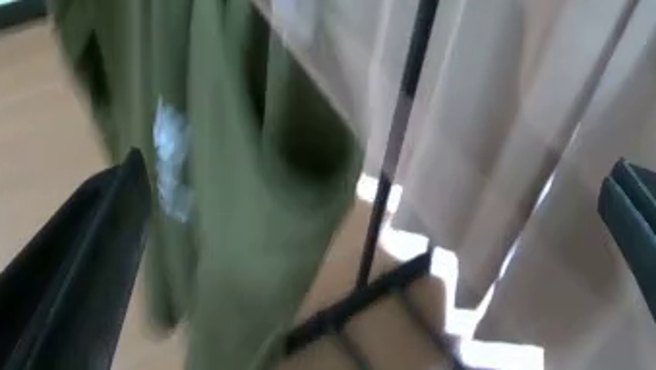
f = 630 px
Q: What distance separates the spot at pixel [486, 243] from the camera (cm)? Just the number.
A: 109.4
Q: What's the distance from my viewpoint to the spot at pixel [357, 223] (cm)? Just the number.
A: 136.9
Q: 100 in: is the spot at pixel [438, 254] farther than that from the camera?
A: No.
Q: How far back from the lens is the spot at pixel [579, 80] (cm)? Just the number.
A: 76.2
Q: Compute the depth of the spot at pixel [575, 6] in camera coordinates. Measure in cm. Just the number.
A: 71.0
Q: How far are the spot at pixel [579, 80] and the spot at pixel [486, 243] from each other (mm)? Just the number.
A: 406
